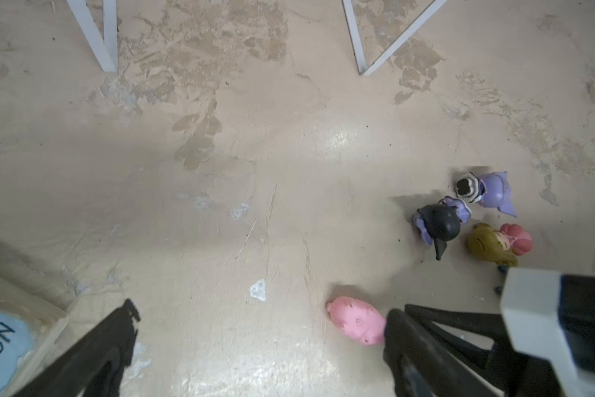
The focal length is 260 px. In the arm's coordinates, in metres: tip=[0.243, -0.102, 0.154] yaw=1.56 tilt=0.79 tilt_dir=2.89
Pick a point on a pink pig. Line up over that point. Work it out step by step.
Pink pig: pixel (359, 320)
Going straight down, the gripper lands at: (219, 289)
Error right in the picture ~ 0.120 m
Error up in the picture ~ -0.026 m
Picture right, in the arm's axes = (cos(yaw), sin(yaw)) = (cos(1.56), sin(1.56)) = (0.011, 1.000)
Picture up, in the arm's axes = (-sin(yaw), cos(yaw)) = (-1.000, 0.011)
Move = error right * picture right + error up * picture up = 0.120 * (0.011, 1.000) + (-0.026) * (-1.000, 0.011) = (0.027, 0.120) m
New position = tip + move = (0.243, -0.102) + (0.027, 0.120) = (0.270, 0.018) m
Length of the move = sqrt(0.027**2 + 0.120**2) = 0.123 m
Lined up to begin with (within 0.02 m)? 0.123 >= 0.02, so no
